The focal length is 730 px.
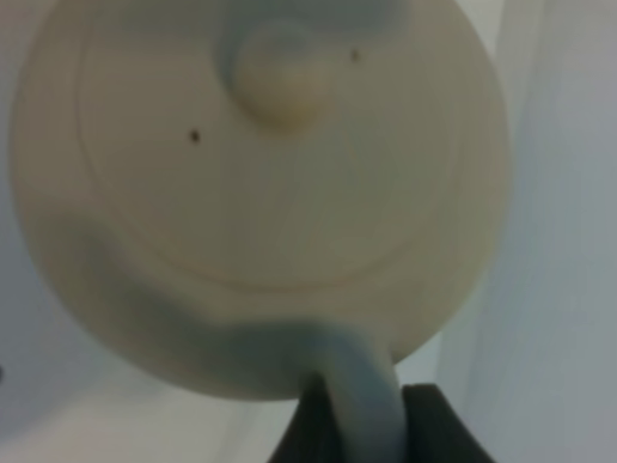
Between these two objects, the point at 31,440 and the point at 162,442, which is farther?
the point at 162,442

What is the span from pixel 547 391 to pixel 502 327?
0.150 feet

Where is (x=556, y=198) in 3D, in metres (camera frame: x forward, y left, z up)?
(0.407, -0.140, 0.019)

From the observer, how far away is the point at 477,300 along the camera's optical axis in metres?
0.442

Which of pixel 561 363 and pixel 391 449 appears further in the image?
pixel 561 363

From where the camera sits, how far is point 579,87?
0.389 meters

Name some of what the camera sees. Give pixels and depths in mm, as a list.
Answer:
- brown teapot [252, 187]: 158 mm

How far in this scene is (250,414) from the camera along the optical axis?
301mm

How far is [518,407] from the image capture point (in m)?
0.445

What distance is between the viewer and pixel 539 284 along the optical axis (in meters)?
0.422

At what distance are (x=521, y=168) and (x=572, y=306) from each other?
3.34 inches

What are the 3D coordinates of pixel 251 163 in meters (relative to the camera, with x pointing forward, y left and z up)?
(0.160, 0.012, 0.015)

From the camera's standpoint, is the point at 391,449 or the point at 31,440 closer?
the point at 391,449

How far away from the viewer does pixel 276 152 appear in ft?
0.527

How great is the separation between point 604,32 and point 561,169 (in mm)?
74

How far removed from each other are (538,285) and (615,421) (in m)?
0.088

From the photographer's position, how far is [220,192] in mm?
157

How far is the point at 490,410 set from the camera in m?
0.455
